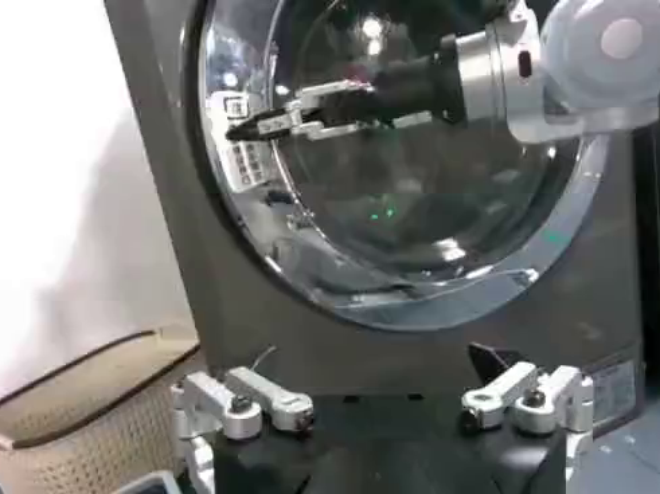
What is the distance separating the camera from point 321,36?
1.688 ft

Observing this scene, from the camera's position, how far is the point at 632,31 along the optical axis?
264 millimetres

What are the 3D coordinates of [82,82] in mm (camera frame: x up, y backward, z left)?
(449, -1237, 671)

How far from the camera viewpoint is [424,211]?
0.573 metres

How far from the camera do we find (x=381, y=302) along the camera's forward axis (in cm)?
54.7

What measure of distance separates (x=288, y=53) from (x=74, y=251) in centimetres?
104.3

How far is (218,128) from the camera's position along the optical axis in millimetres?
480

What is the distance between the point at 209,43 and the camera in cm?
46.7

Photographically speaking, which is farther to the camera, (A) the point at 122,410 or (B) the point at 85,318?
(B) the point at 85,318

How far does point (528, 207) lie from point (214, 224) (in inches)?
16.15

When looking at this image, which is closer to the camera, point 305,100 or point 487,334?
point 305,100

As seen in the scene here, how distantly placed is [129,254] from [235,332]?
2.939ft

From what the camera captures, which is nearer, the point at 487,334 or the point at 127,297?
the point at 487,334

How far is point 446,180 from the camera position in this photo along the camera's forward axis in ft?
1.867

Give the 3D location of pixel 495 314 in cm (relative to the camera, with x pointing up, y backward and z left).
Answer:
(-9.9, -63.2, -24.1)

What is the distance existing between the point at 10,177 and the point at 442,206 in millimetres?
1187

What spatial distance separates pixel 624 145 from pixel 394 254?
410 mm

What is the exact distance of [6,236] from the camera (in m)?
1.225

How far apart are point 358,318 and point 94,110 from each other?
108.8cm

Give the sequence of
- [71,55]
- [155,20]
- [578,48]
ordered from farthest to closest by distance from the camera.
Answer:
[71,55] > [155,20] > [578,48]

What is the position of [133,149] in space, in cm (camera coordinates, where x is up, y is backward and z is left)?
(27.8, -129.3, 55.8)

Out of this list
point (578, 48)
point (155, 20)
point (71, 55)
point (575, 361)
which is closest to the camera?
point (578, 48)

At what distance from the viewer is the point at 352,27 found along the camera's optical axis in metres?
0.515
